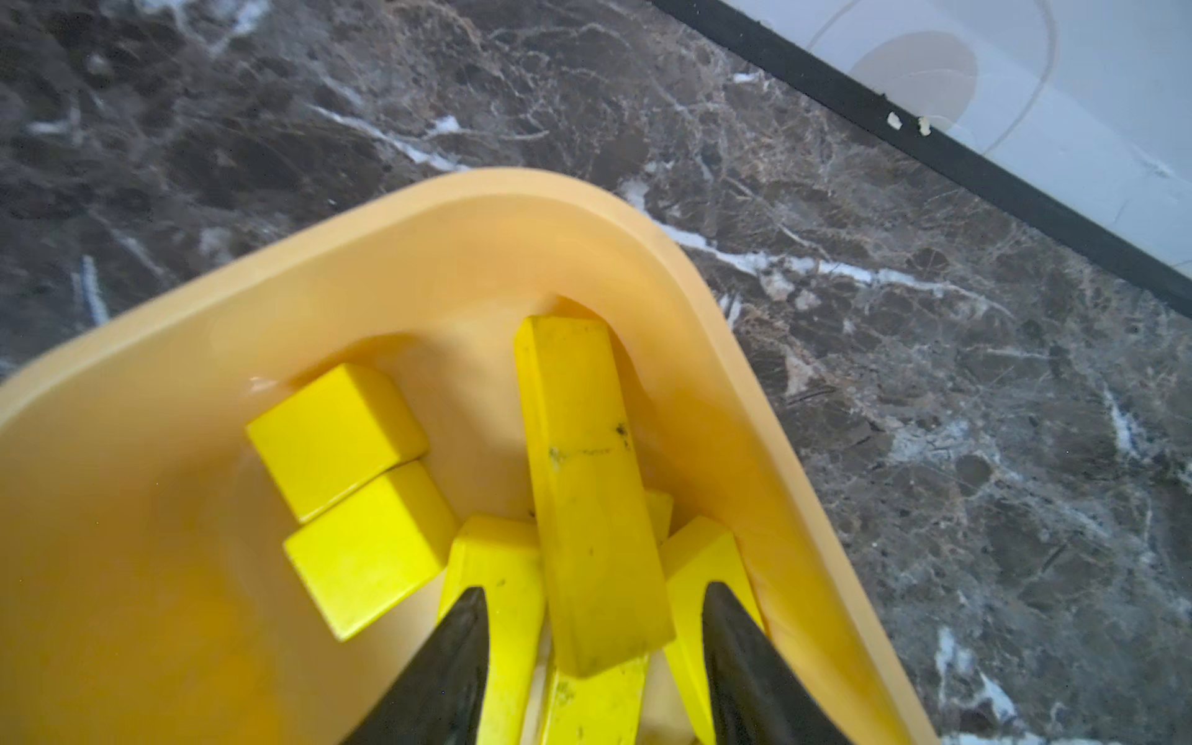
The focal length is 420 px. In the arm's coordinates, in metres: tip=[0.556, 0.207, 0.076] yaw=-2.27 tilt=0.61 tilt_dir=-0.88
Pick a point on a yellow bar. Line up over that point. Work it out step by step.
Yellow bar: pixel (591, 482)
Going straight down, the gripper lands at: (591, 595)
Gap right in the picture: about 0.001 m
Gap up in the picture: about 0.024 m
Picture right, in the arm's axes = (cos(yaw), sin(yaw)) = (cos(-2.27), sin(-2.27)) = (-0.644, -0.765)
Picture up, in the arm's axes = (-sin(yaw), cos(yaw)) = (0.765, -0.644)
Move = gap right * picture right + gap up * picture up = 0.001 * (-0.644, -0.765) + 0.024 * (0.765, -0.644) = (0.018, -0.016) m
New position = tip + move = (0.556, 0.207) + (0.018, -0.016) = (0.574, 0.191) m
Distance to move = sqrt(0.018^2 + (-0.016)^2) = 0.024 m
Lined up before moving (within 0.02 m)? 0.024 >= 0.02, so no
